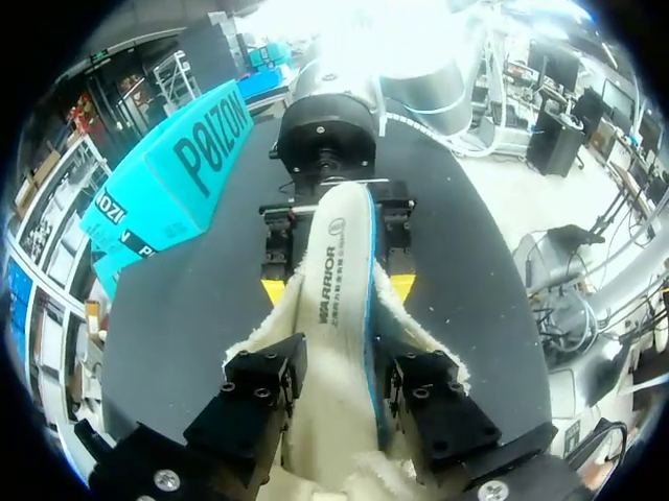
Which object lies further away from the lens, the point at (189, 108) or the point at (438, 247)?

The point at (189, 108).

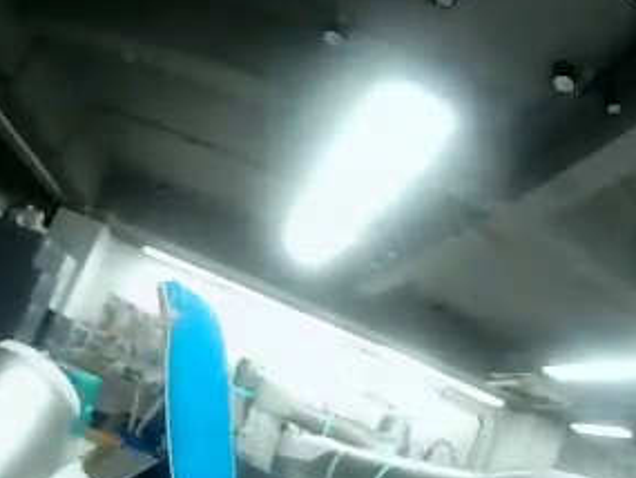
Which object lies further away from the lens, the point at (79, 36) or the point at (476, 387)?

The point at (476, 387).

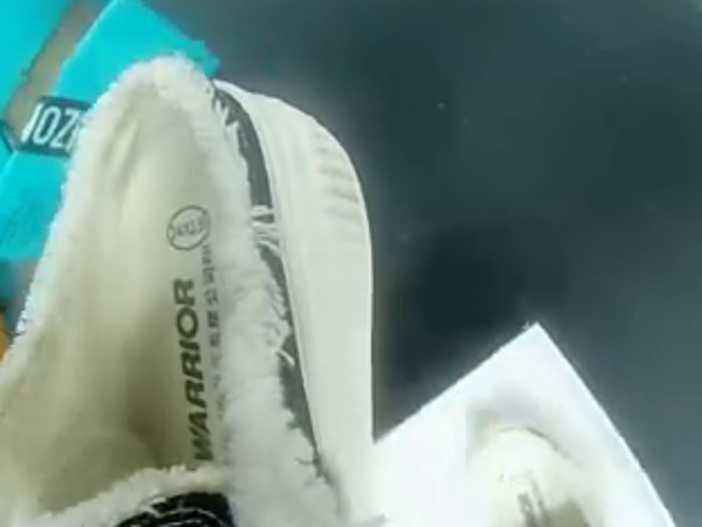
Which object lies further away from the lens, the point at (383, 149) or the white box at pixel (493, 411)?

The point at (383, 149).

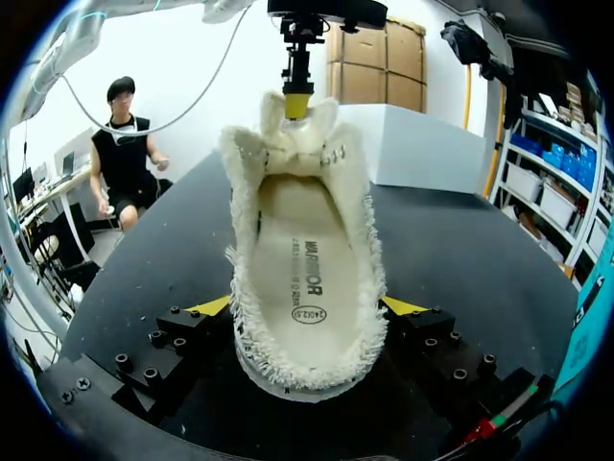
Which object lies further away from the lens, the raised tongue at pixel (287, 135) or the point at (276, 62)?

The point at (276, 62).

